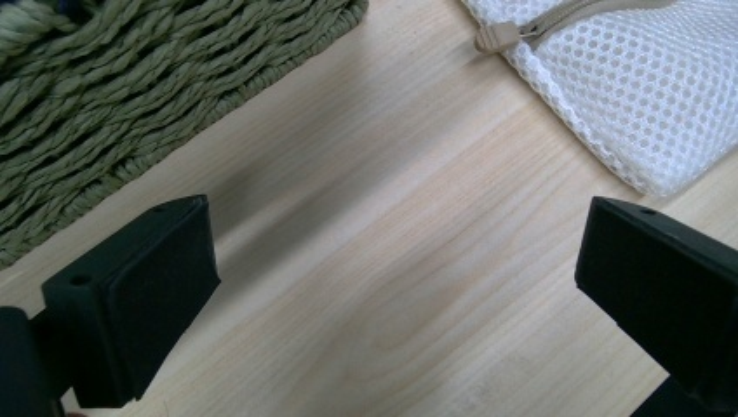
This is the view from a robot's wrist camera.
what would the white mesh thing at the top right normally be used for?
It looks like a mesh zip bag, normally used for holding items such as laundry.
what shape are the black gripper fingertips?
They are blocky and roughly rectangular with angled edges.
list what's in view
A green woven item, a white mesh item with a beige zipper, a light wood-grain surface, and two black gripper fingers.
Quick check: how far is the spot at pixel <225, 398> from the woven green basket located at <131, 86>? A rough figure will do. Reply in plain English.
Roughly 10 centimetres in a straight line.
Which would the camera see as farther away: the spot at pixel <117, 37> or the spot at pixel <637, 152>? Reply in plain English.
The spot at pixel <637, 152> is further.
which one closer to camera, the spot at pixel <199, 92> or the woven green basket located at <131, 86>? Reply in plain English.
The woven green basket located at <131, 86> is closer.
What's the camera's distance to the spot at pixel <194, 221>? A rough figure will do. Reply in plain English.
8 centimetres.
